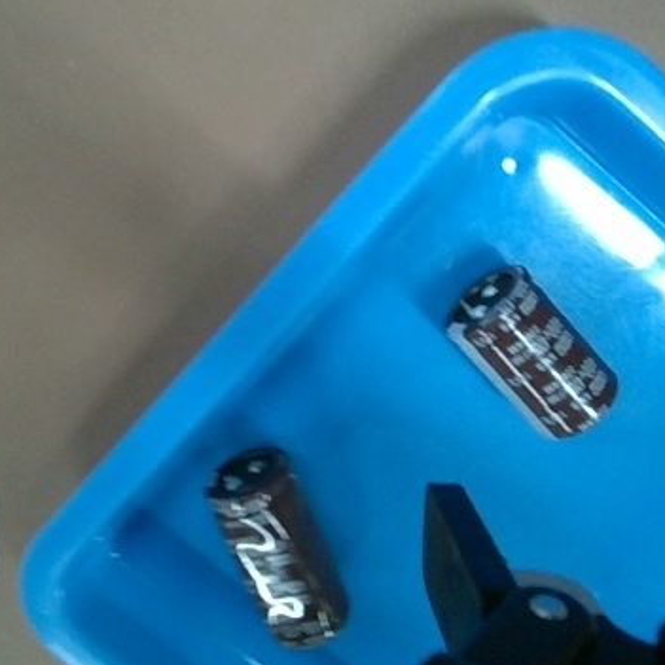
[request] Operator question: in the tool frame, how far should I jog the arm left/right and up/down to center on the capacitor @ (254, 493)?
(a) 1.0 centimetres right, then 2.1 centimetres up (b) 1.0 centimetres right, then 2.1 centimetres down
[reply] (b) 1.0 centimetres right, then 2.1 centimetres down
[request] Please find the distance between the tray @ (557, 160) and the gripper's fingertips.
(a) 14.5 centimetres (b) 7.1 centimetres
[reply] (a) 14.5 centimetres
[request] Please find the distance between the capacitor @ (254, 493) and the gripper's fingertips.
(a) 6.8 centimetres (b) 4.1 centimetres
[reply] (a) 6.8 centimetres
